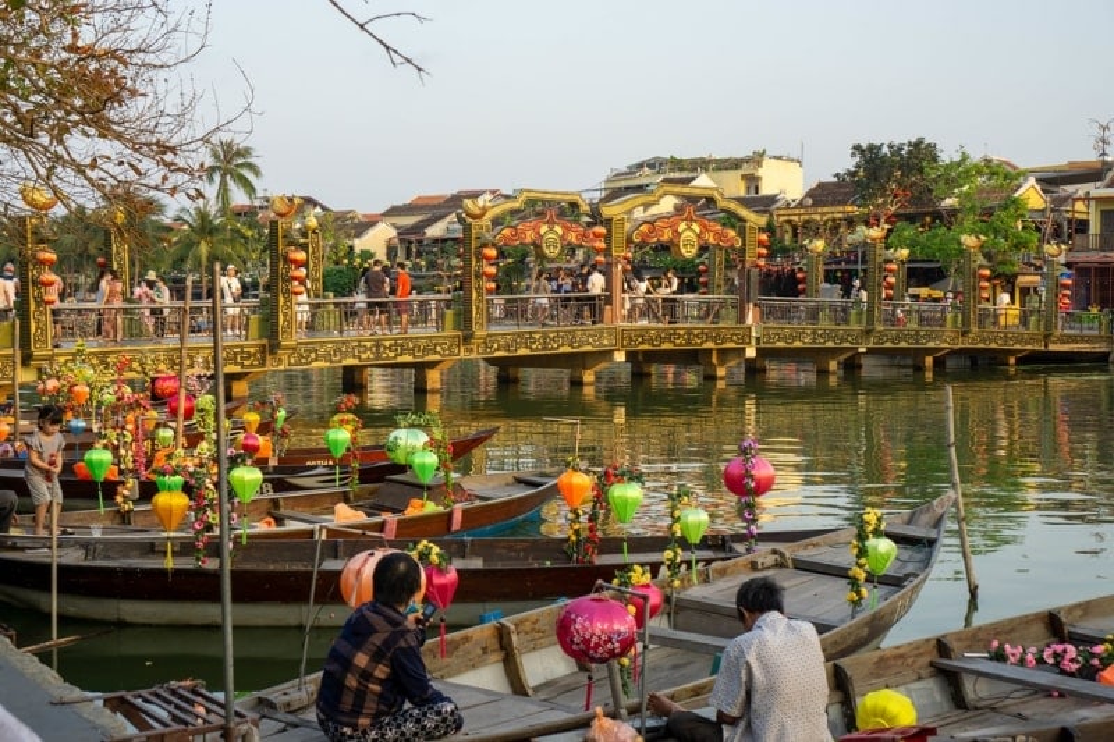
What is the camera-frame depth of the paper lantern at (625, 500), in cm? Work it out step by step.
Edges: (625, 481), (625, 524)
Real size across the line of sight ≈ 31.8 cm
Size in the image = 524 - 481 = 43 px
Focal length ≈ 1450 px
Distance from the camera = focal length × real size / size in the image = 1450 × 31.8 / 43 = 1072.3 cm
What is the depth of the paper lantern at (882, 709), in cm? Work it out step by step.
Edges: (854, 714), (916, 708)
Real size across the line of sight ≈ 28.5 cm
Size in the image = √((916 - 854)² + (714 - 708)²) = 62 px
Distance from the camera = focal length × real size / size in the image = 1450 × 28.5 / 62 = 666.5 cm
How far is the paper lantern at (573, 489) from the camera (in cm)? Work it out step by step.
Edges: (572, 469), (572, 509)
Real size across the line of sight ≈ 32.3 cm
Size in the image = 509 - 469 = 40 px
Distance from the camera = focal length × real size / size in the image = 1450 × 32.3 / 40 = 1170.9 cm
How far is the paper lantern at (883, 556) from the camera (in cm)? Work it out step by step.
Edges: (880, 536), (880, 576)
Real size across the line of sight ≈ 27.5 cm
Size in the image = 576 - 536 = 40 px
Distance from the camera = focal length × real size / size in the image = 1450 × 27.5 / 40 = 996.9 cm
